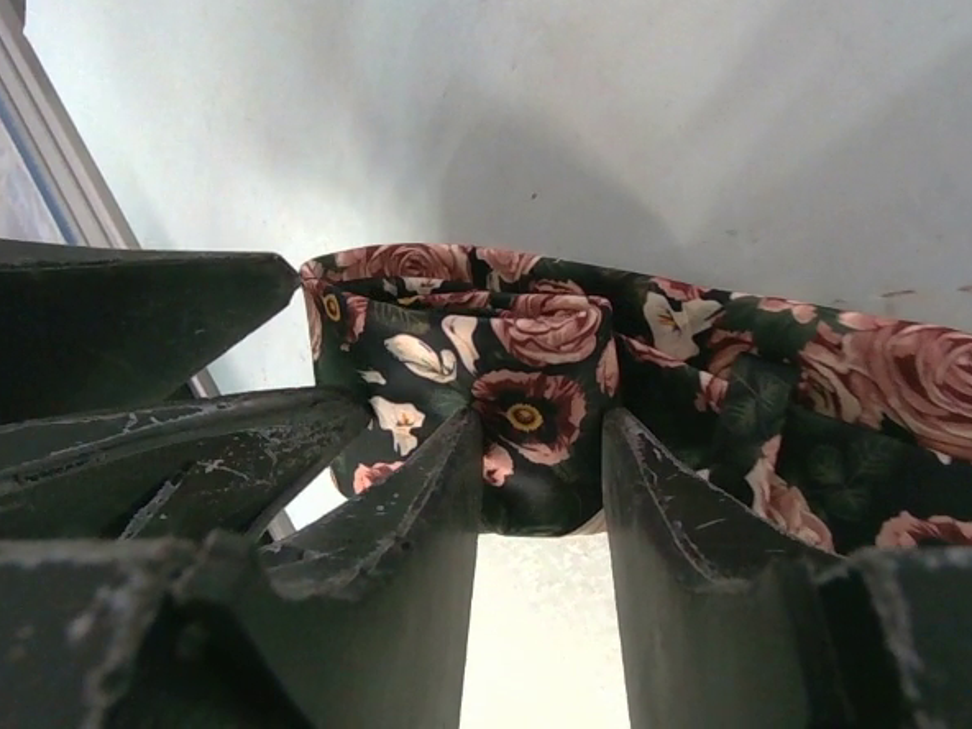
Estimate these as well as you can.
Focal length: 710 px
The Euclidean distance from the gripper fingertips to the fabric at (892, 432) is 6.7 cm.
